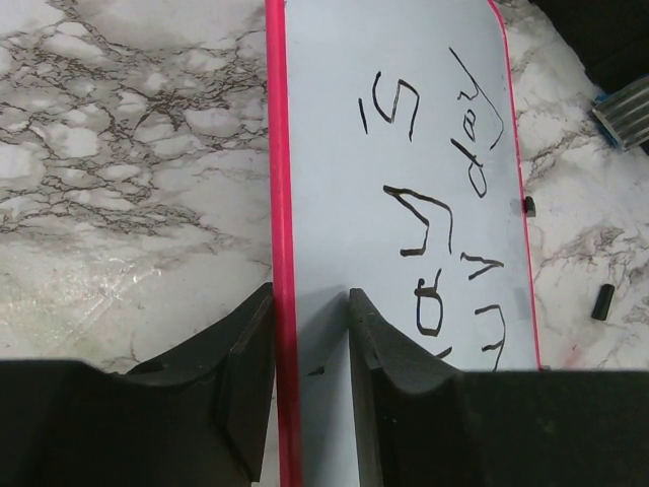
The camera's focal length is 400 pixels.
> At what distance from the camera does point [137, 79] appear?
284 mm from the camera.
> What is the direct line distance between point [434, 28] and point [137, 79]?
Approximately 207 mm.
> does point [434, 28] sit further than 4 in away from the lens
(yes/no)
yes
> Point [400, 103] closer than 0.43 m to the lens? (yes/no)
yes
